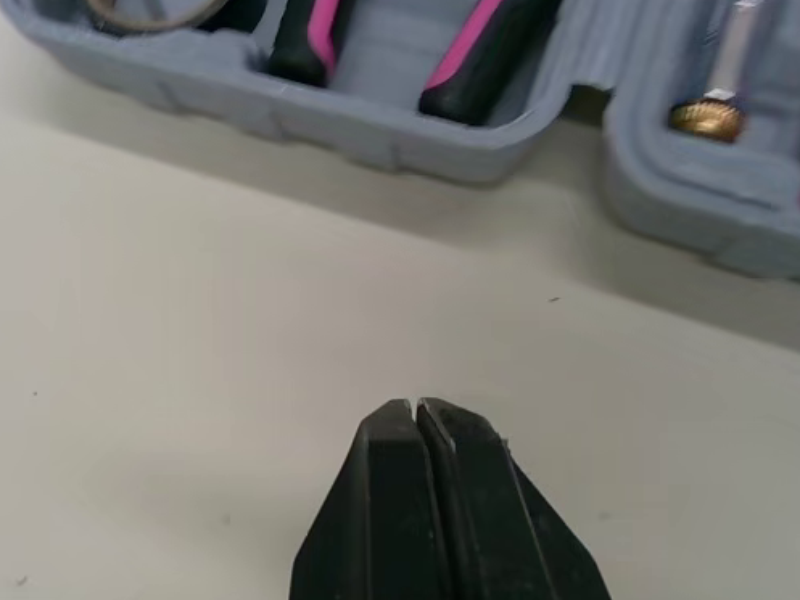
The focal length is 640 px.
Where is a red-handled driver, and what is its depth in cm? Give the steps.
Position in the image: (467, 82)
Endpoints: (463, 23), (521, 59)
Apparent size = √((521 − 463)² + (59 − 23)²) = 68 px
Physical size ≈ 1.4 cm
Distance = focal length × physical size ÷ apparent size = 640 × 1.4 ÷ 68 = 13.2 cm
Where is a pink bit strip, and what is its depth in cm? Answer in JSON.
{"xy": [467, 34], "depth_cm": 12.4}
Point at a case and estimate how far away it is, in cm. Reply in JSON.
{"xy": [625, 34], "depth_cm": 12.1}
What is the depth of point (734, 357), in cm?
12.3
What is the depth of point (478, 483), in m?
0.07
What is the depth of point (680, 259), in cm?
12.7
